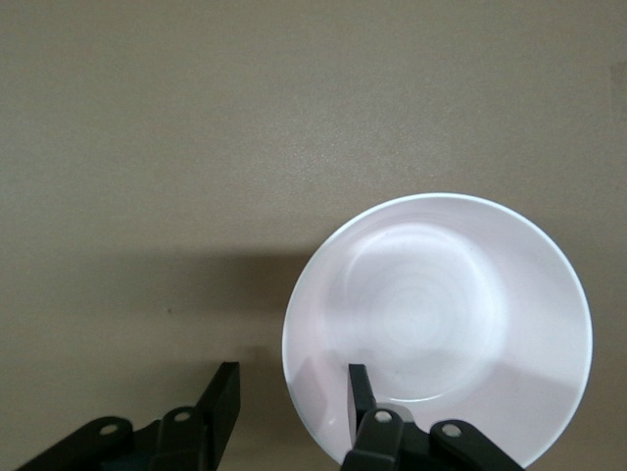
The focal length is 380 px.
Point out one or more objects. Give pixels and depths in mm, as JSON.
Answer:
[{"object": "pink bowl", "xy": [441, 314], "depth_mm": 187}]

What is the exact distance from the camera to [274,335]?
0.189 metres

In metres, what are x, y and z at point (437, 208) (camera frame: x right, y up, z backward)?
(0.052, 0.013, -0.163)

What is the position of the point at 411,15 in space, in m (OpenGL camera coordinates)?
(0.046, 0.108, -0.182)

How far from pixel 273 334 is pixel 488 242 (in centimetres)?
11.1

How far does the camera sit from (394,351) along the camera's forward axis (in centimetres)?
18.7

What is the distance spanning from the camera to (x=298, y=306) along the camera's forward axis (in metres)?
0.155

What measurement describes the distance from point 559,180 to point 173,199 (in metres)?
0.190

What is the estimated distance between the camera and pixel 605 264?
18.8 cm

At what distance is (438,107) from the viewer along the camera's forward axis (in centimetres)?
18.4

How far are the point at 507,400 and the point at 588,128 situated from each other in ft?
0.446

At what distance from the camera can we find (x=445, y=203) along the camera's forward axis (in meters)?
0.156

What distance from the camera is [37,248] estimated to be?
0.188 metres

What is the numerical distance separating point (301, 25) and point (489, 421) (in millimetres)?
204

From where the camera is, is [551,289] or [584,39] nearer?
[551,289]

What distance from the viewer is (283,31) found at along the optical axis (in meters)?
0.182
